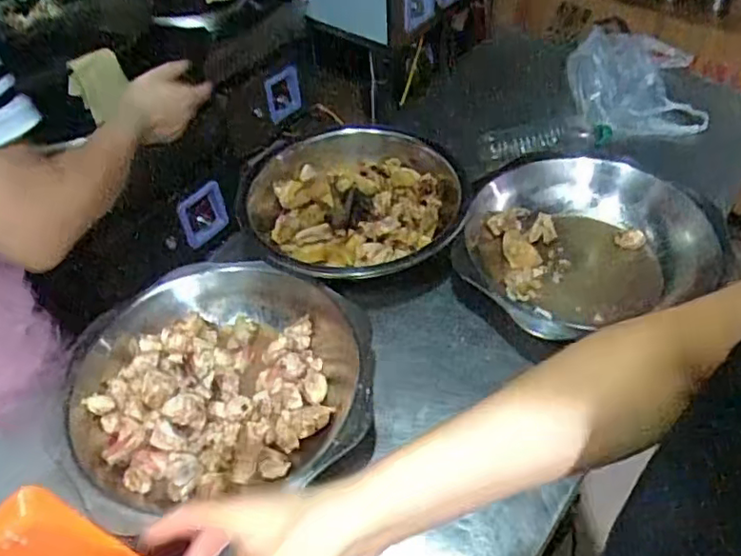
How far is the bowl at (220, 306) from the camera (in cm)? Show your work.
Edge pixels: (68, 387), (372, 387)
Actual size ≈ 35.8 cm
Apparent size = 372 − 68 = 304 px
Focal length ≈ 600 px
Depth = focal length × actual size / apparent size = 600 × 35.8 / 304 = 70.7 cm
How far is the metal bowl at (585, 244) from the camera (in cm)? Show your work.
Edge pixels: (451, 249), (725, 247)
Actual size ≈ 38.0 cm
Apparent size = √((725 − 451)² + (249 − 247)²) = 274 px
Depth = focal length × actual size / apparent size = 600 × 38.0 / 274 = 83.2 cm
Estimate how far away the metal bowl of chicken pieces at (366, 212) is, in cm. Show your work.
Edge pixels: (237, 202), (466, 202)
Actual size ≈ 34.1 cm
Apparent size = 466 − 237 = 229 px
Depth = focal length × actual size / apparent size = 600 × 34.1 / 229 = 89.3 cm
